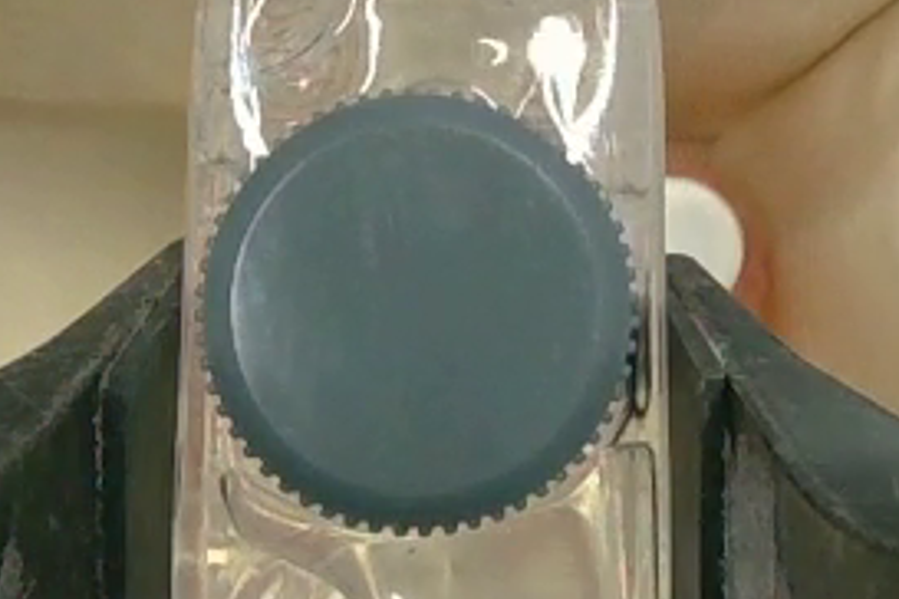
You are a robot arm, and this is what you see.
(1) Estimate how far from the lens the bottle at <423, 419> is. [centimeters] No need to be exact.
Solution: 10 centimeters
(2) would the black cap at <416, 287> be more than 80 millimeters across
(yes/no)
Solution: no
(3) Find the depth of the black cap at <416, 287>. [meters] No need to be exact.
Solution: 0.10 meters
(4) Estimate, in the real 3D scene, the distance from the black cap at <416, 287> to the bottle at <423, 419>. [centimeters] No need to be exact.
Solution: 1 centimeter
